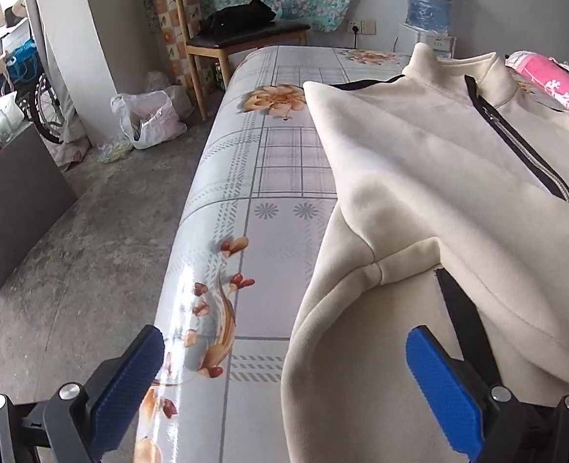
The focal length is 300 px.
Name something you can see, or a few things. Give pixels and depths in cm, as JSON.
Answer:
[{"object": "counter", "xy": [233, 212], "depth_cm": 19.3}, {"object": "cream jacket", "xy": [452, 173], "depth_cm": 17.4}]

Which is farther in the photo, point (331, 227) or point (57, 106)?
point (57, 106)

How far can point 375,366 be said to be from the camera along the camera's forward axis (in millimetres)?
117

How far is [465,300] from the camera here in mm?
131

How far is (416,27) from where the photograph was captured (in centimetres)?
123.6

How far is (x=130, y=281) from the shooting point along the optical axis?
0.748 m

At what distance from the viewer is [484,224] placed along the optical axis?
14.7 centimetres

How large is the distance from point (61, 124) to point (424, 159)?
1794 millimetres

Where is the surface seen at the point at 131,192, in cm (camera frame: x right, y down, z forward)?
(-57.0, -15.2, 100.8)

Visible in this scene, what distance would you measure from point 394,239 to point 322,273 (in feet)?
0.145

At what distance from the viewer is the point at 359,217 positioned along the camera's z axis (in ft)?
0.496

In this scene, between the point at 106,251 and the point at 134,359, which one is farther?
the point at 106,251

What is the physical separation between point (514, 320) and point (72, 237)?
1176 millimetres

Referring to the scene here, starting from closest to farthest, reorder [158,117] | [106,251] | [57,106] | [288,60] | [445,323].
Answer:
1. [445,323]
2. [288,60]
3. [106,251]
4. [158,117]
5. [57,106]

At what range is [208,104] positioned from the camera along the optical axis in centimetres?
142.5

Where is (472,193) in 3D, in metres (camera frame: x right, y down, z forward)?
(0.119, -0.025, 0.163)

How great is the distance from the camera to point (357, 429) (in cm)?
9.8

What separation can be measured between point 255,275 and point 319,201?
0.221 feet
